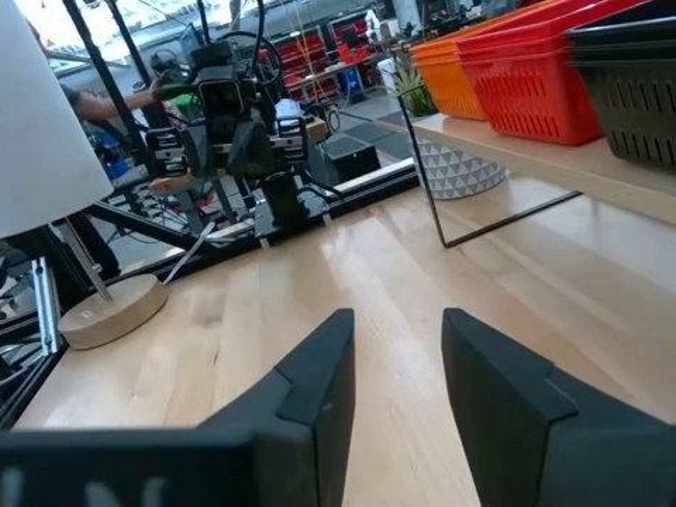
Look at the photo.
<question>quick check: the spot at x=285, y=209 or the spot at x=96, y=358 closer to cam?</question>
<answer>spot at x=96, y=358</answer>
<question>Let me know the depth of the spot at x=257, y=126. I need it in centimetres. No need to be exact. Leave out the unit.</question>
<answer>58</answer>
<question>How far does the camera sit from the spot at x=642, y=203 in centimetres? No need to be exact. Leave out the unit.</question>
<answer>19</answer>
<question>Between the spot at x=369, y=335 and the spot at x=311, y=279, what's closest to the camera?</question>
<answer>spot at x=369, y=335</answer>
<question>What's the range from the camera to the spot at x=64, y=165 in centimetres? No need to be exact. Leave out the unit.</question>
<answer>55</answer>
